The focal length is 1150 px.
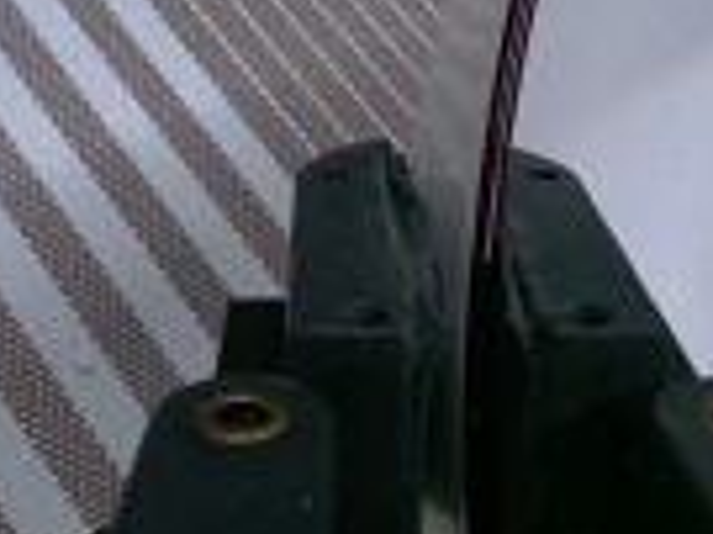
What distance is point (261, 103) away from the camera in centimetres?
28.9

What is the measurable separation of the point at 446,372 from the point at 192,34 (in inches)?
8.72

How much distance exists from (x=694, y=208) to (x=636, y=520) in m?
0.105

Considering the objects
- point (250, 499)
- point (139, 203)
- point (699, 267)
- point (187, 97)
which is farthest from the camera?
point (187, 97)

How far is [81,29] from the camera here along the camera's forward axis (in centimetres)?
27.6

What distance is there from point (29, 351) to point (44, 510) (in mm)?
32

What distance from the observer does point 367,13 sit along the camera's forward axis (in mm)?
328

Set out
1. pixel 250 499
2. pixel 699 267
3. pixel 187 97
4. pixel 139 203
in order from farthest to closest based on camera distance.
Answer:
1. pixel 187 97
2. pixel 139 203
3. pixel 699 267
4. pixel 250 499

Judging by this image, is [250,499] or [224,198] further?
[224,198]

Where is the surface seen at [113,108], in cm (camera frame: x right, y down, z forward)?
(-5.7, -3.7, 26.6)

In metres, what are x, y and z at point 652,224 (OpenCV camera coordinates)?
(0.043, -0.006, 0.168)

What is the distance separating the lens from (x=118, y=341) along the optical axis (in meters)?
0.232

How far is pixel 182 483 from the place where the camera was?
6.6cm

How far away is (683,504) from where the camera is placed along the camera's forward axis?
0.222ft

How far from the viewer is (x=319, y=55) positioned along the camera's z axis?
1.013 ft

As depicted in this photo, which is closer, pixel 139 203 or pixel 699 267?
pixel 699 267

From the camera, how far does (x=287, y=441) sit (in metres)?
0.070

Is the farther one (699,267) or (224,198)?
(224,198)

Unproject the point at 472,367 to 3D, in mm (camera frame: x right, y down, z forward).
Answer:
(8, 7, 84)

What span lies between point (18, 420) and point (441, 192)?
0.141 metres

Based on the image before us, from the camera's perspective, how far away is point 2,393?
0.705 ft

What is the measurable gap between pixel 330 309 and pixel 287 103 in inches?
8.55
